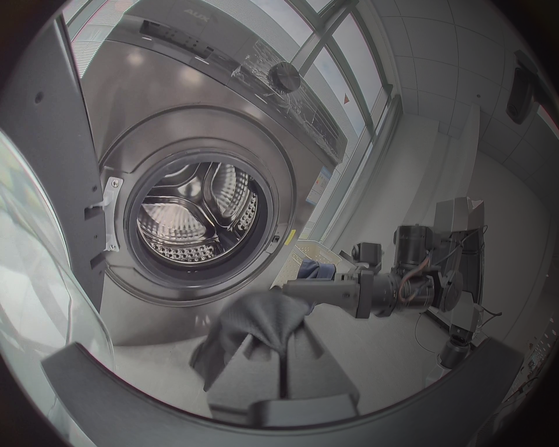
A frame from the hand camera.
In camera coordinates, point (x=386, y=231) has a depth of 193 cm.
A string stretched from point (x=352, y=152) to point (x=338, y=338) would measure 211 cm.
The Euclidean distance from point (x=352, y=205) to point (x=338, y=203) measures 21 cm.
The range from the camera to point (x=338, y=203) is 201 cm.
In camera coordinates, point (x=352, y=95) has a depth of 128 cm.
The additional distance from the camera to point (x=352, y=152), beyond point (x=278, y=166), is 153 cm.
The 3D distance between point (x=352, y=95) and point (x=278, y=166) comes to 184 cm.
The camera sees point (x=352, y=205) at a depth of 202 cm.
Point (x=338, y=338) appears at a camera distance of 73 cm.
